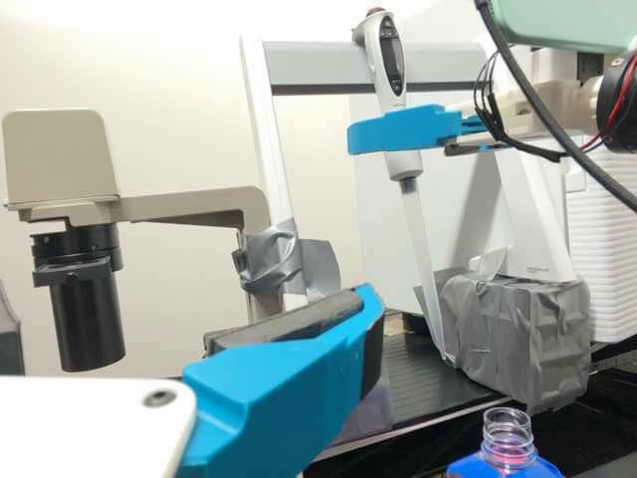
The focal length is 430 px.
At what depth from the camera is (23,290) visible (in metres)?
1.01

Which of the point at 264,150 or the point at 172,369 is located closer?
the point at 264,150

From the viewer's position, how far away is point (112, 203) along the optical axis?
1.087 ft

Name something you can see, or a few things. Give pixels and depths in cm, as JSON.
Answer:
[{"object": "pipette", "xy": [390, 70], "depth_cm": 41.6}]

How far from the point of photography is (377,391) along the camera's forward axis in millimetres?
395

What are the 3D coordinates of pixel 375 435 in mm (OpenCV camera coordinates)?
(52, 181, 403)

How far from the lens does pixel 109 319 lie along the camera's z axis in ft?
1.12

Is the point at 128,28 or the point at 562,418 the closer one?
the point at 562,418

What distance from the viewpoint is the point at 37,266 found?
31.8 cm

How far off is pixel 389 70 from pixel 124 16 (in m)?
0.90

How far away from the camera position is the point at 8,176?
305mm

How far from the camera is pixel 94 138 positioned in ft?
1.06

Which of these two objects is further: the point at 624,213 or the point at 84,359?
the point at 624,213

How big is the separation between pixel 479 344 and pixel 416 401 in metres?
0.09

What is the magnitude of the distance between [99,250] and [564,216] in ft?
1.51

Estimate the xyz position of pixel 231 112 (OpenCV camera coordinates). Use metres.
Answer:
(-0.223, -0.325, 1.113)

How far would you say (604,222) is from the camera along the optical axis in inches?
17.82

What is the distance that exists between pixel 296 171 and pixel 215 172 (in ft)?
0.72
